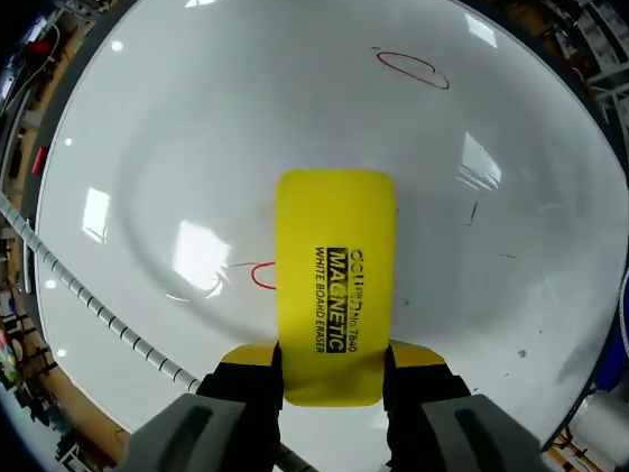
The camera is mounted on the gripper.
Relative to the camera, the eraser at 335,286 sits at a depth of 3 inches.
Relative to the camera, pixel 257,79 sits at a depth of 5 inches.
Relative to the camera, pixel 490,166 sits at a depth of 5 inches.
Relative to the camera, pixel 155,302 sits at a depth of 5 inches.
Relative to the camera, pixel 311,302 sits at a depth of 3 inches.
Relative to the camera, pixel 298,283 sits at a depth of 3 inches.
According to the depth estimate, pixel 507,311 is 5 inches from the camera.
